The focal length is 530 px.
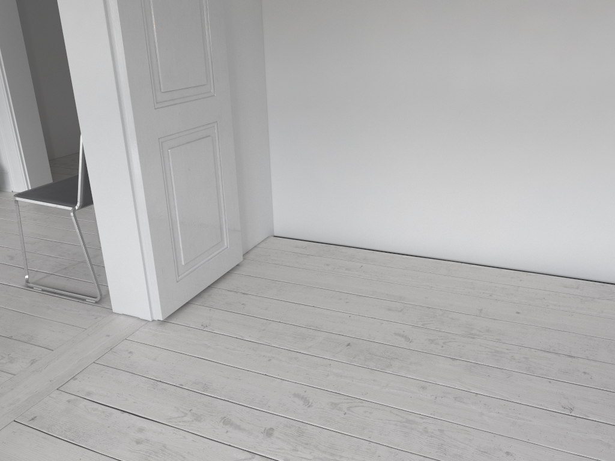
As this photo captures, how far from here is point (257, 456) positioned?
155cm

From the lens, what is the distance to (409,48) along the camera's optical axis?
257 centimetres

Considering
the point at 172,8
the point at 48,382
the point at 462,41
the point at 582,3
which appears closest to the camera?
the point at 48,382

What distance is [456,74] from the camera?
2.52 m

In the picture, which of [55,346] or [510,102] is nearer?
[55,346]

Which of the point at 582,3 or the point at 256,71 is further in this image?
the point at 256,71

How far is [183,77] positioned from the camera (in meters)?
2.17

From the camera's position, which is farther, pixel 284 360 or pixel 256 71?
pixel 256 71

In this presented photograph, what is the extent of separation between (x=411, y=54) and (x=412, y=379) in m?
1.55

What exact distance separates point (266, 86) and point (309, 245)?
918 millimetres

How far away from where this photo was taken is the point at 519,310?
228cm

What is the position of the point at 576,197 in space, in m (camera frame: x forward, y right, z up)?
(2.48, 1.26, 0.14)

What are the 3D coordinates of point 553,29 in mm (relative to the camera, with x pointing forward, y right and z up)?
(2297, 1061, 858)

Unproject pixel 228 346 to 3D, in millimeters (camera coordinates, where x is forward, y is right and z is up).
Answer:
(2091, -310, -461)

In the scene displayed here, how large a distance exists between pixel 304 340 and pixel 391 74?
1384 mm

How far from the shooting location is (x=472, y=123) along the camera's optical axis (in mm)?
2563

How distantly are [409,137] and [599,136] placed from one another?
85cm

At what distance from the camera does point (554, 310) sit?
228 centimetres

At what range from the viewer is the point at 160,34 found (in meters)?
2.02

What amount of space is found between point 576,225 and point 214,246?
5.66 ft

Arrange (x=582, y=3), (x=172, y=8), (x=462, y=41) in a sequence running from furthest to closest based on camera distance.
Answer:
(x=462, y=41)
(x=582, y=3)
(x=172, y=8)

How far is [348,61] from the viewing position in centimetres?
271

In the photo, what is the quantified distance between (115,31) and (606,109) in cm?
203
